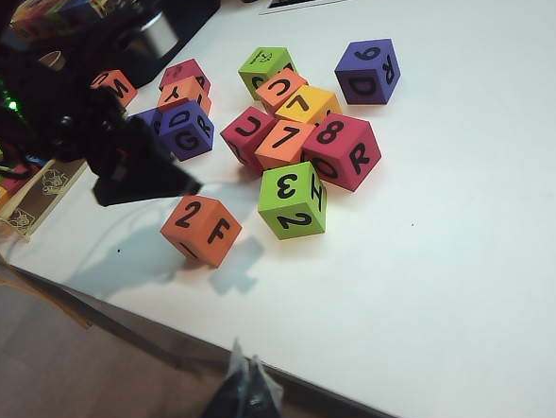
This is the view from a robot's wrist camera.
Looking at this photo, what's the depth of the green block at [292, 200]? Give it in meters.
0.385m
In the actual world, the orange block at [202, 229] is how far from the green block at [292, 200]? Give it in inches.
3.7in
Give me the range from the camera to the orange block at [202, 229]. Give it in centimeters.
41.5cm
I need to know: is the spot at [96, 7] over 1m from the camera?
no
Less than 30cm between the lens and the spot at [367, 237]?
no
